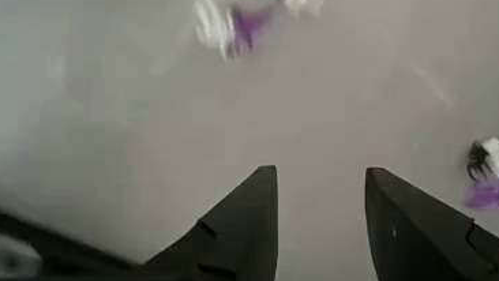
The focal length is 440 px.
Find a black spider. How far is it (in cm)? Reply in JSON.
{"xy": [477, 154], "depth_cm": 33.6}
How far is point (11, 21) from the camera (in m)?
0.199
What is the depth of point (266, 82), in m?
0.255
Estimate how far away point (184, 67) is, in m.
0.235
